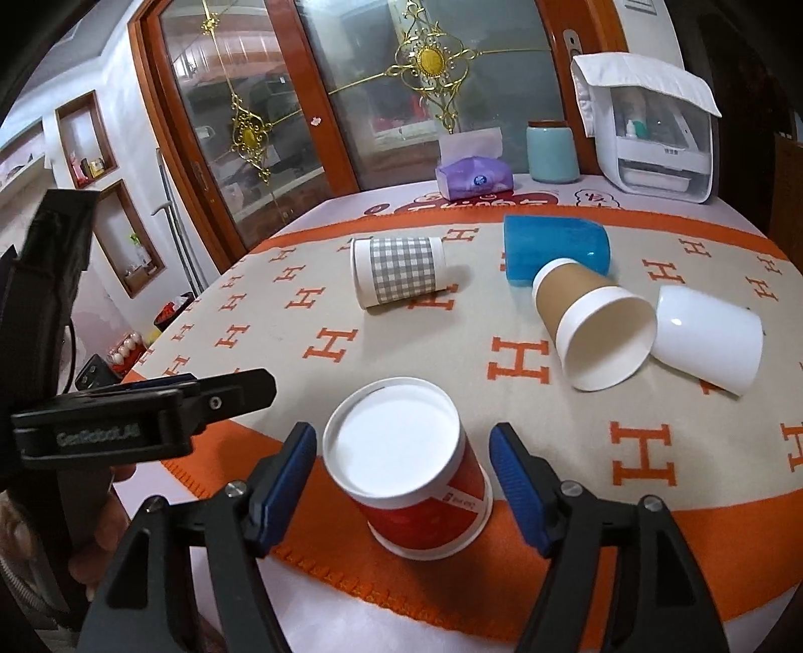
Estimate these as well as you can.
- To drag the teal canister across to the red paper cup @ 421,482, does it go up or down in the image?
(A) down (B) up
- A
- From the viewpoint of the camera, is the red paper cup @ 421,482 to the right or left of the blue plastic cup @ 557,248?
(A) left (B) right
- A
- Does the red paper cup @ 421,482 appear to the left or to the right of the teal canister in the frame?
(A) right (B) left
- B
